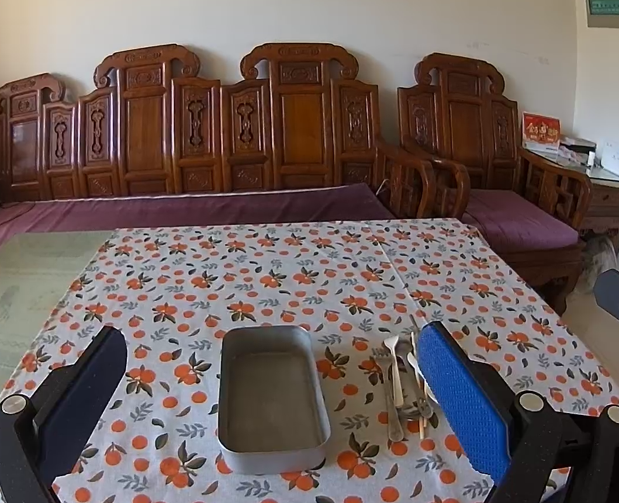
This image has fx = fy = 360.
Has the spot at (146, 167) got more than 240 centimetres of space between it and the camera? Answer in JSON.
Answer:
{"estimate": false}
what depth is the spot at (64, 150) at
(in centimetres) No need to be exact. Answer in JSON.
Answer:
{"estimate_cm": 139}
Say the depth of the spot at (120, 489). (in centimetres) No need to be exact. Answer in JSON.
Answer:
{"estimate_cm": 30}
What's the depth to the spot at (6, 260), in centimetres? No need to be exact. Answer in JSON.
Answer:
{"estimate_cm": 71}
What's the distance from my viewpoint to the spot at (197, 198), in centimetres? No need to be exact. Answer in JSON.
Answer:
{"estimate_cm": 143}
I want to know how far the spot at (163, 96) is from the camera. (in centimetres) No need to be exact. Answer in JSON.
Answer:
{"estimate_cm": 139}
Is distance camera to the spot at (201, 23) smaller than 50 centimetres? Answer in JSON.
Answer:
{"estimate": false}
